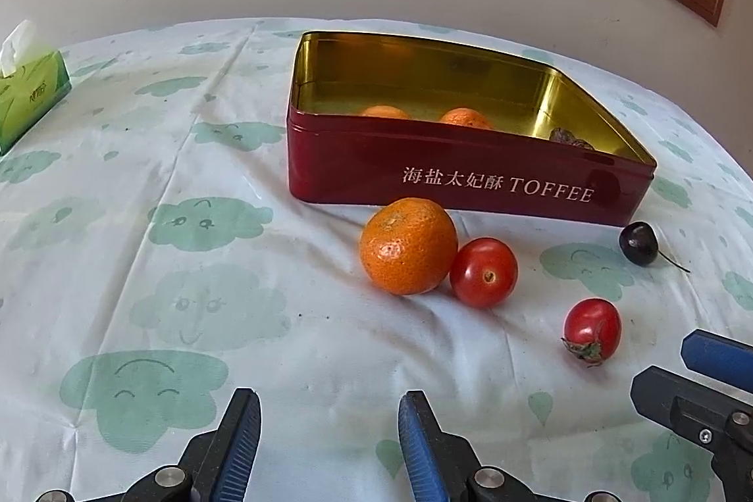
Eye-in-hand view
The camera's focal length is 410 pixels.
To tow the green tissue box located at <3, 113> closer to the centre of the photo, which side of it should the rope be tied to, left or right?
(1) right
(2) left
(1) right
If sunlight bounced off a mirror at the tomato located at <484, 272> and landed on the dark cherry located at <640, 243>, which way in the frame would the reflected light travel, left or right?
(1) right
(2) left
(1) right
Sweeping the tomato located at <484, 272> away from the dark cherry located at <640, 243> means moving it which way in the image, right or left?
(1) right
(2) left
(2) left
